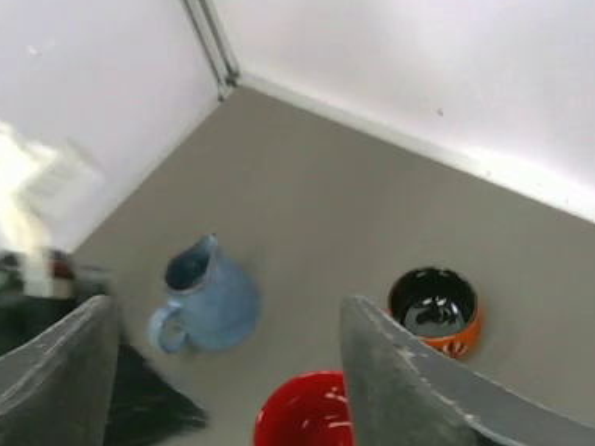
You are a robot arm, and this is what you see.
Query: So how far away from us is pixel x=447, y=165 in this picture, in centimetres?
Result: 68.9 centimetres
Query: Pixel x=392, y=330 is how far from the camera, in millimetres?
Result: 118 millimetres
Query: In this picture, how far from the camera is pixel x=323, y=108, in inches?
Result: 30.9 inches
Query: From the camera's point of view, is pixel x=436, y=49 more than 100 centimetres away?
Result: no
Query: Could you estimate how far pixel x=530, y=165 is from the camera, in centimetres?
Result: 65.1 centimetres
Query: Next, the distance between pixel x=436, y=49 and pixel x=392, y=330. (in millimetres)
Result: 547 millimetres
